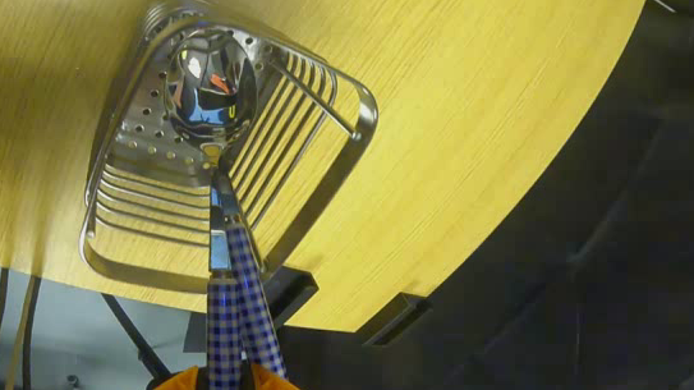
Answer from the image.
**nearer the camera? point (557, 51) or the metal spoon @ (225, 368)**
the metal spoon @ (225, 368)

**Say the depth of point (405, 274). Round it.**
37 cm

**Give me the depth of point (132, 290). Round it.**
25 cm

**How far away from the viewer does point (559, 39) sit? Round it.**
28 cm

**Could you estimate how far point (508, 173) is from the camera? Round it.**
35 cm

